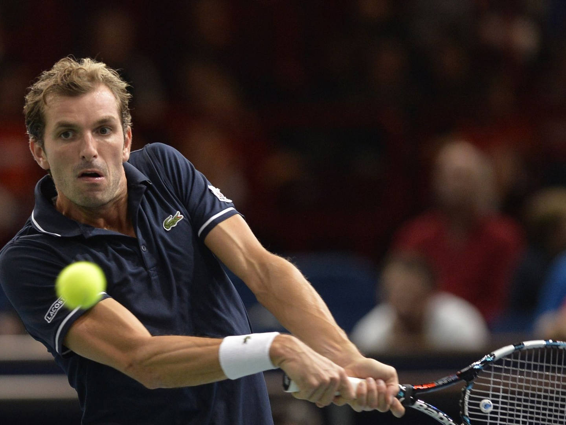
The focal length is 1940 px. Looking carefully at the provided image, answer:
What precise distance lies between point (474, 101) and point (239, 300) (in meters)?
13.2

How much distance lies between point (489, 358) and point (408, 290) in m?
5.96

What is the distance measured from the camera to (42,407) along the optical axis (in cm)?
1182

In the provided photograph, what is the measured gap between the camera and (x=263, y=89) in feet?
71.0

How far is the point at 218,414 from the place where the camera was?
707 centimetres

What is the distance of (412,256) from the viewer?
13909 mm

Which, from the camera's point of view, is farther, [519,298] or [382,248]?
[382,248]

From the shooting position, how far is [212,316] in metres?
7.26

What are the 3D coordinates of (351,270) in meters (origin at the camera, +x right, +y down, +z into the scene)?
(0.58, 0.49, 16.44)

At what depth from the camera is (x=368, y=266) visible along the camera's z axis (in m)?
18.9

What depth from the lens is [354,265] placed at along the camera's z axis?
56.1 feet

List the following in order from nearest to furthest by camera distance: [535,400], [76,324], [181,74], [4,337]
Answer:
[76,324] → [535,400] → [4,337] → [181,74]

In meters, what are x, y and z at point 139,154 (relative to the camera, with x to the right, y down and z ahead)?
(-0.58, -0.23, 7.83)

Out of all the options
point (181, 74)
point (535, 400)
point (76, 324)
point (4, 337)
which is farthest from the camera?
point (181, 74)

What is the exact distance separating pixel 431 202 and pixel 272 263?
40.2ft

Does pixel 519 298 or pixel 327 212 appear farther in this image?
pixel 327 212

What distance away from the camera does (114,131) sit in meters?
7.23

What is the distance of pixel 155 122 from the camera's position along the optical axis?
19340mm

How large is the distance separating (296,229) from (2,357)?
6.82 m

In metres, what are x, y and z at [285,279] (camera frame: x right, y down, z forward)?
(0.01, 0.25, 7.27)

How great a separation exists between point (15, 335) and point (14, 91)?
515 centimetres

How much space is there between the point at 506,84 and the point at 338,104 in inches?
87.8
